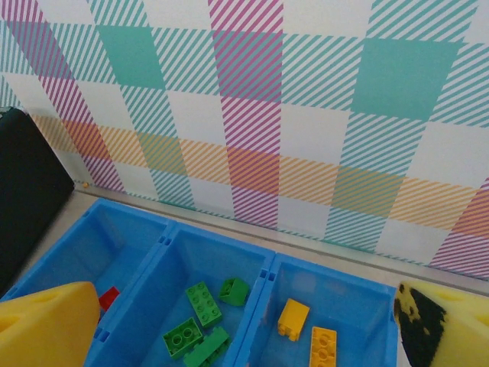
> In a mirrored, selfie-style preview of this shot, which way from the small green block near (x=209, y=315) is the yellow brick near (x=294, y=313): right or left?
A) right B) left
B)
> Tapping the small green block near (x=209, y=315) on its right side as the camera sees it: will that move the small green block near (x=209, y=315) away from the yellow brick near (x=294, y=313)?
A) no B) yes
B)
